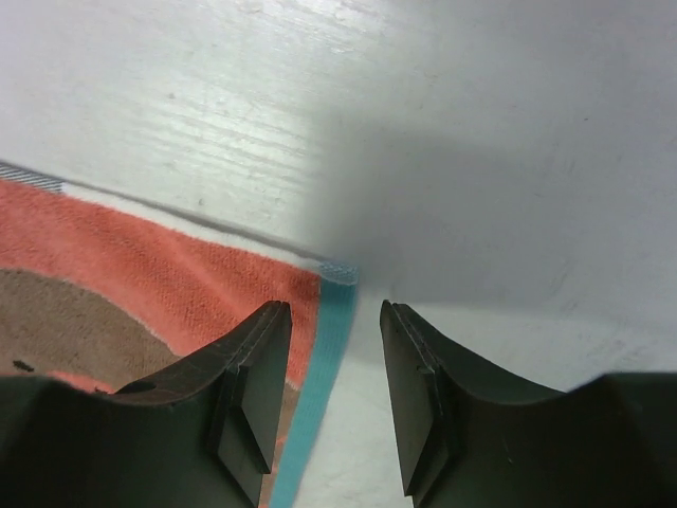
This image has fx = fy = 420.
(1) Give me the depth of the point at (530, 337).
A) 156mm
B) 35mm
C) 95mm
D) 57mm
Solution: A
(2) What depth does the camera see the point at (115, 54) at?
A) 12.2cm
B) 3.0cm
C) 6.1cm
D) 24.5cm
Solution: A
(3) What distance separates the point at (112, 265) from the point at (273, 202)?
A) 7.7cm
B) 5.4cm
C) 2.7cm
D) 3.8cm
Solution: A
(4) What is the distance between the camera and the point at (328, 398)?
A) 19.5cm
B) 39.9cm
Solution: A
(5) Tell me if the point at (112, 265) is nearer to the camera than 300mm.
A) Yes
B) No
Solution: A
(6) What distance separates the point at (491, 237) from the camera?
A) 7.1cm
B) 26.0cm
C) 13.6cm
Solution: C
